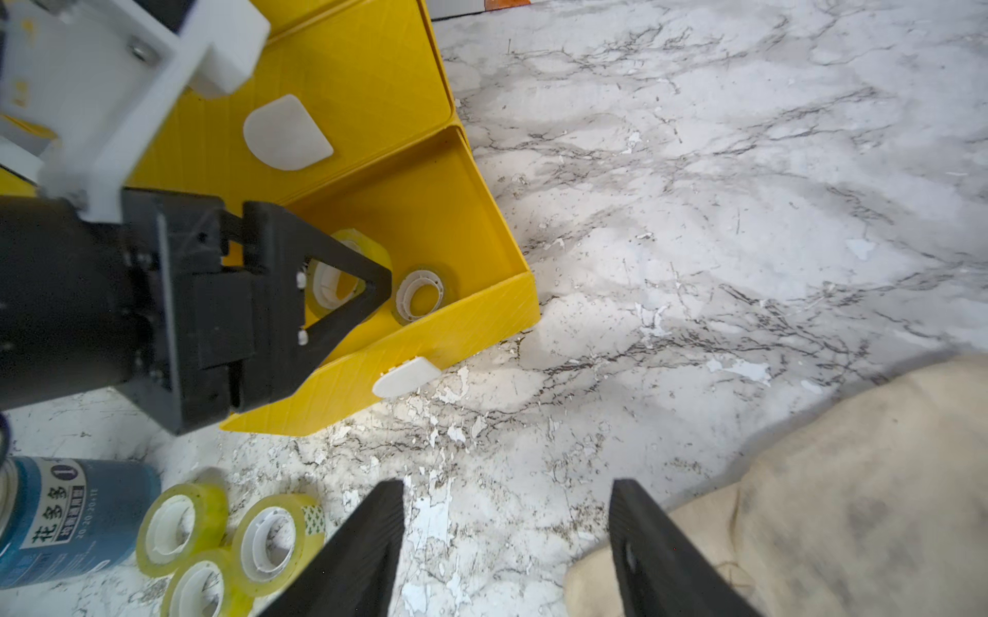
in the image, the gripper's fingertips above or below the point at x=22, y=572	above
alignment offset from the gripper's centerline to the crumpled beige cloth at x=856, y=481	right 17.2 cm / down 5.7 cm
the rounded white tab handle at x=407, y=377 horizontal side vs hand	left
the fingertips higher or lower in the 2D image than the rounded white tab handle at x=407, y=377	lower
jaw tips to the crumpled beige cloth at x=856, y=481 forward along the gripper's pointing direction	5.2 cm
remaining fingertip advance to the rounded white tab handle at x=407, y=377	10.3 cm
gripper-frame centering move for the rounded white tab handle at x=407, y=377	left 5.4 cm / down 3.9 cm
